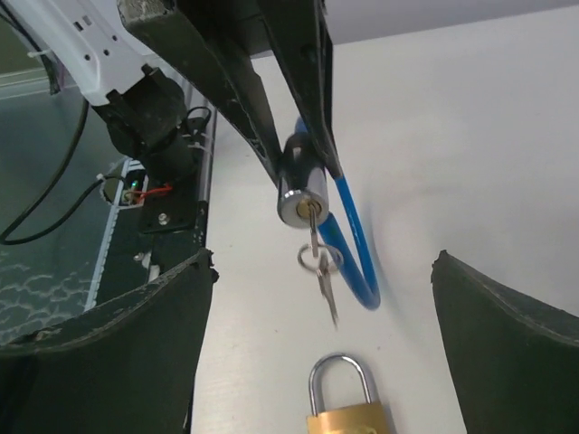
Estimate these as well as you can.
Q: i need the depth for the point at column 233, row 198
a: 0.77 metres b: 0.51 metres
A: b
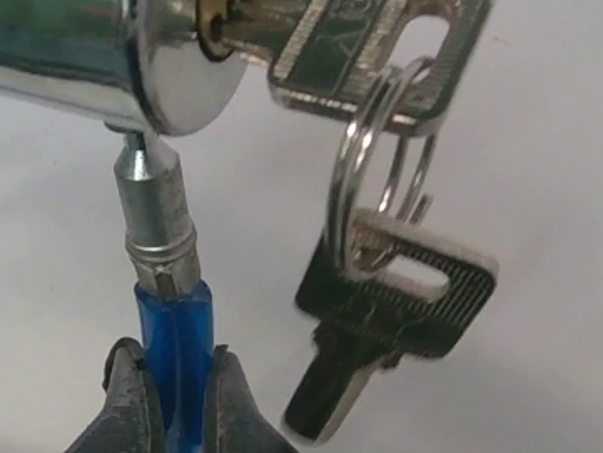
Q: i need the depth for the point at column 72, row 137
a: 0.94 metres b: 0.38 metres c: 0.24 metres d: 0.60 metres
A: b
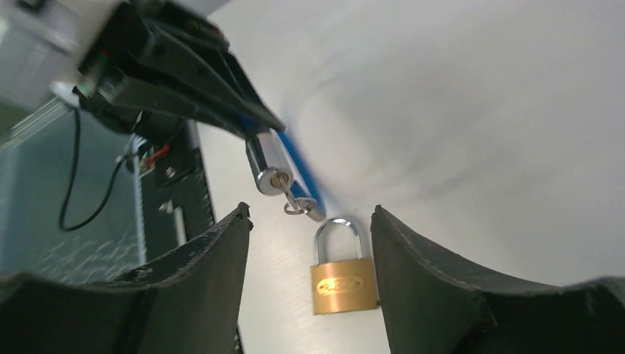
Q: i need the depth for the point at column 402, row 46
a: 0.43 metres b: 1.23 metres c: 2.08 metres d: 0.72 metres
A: a
